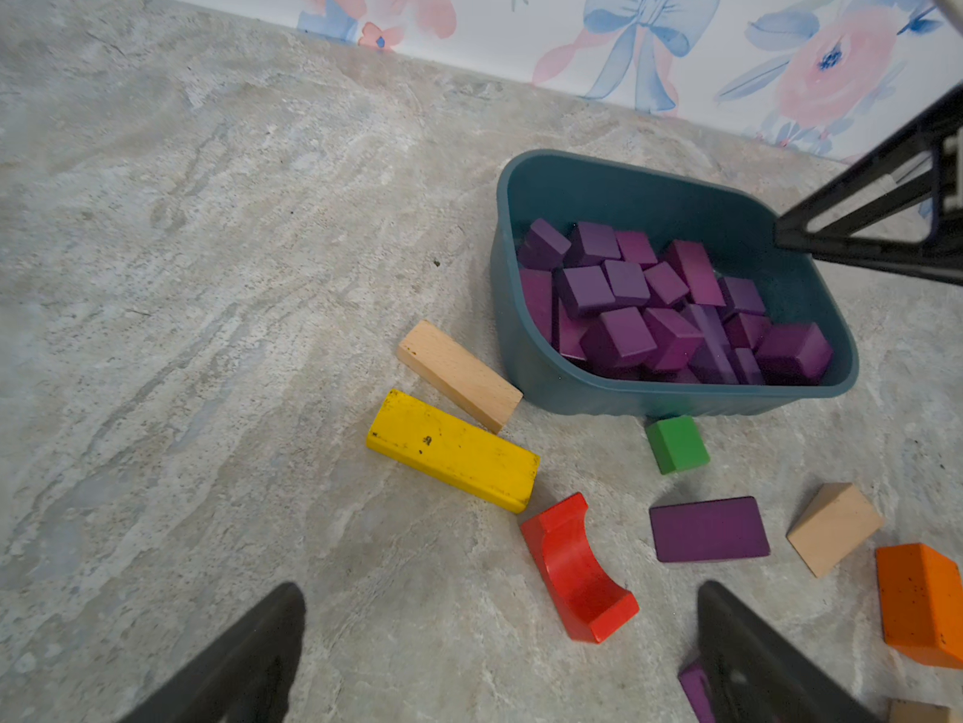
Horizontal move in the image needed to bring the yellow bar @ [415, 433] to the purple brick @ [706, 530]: right.
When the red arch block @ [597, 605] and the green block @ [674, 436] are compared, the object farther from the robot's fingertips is the green block.
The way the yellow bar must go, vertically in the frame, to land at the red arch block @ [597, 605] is down.
